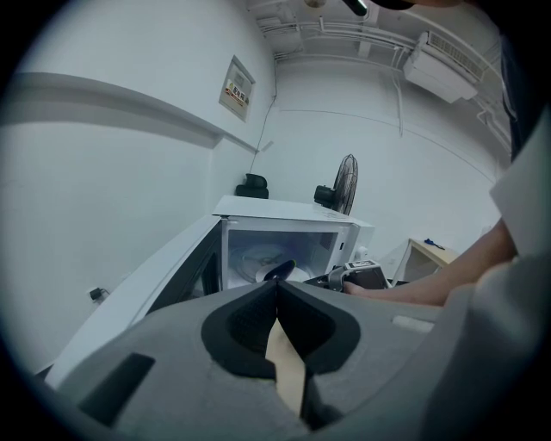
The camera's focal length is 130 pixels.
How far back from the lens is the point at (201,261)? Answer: 0.13 meters
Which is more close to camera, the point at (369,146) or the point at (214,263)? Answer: the point at (214,263)
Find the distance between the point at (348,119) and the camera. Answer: 1.27 meters
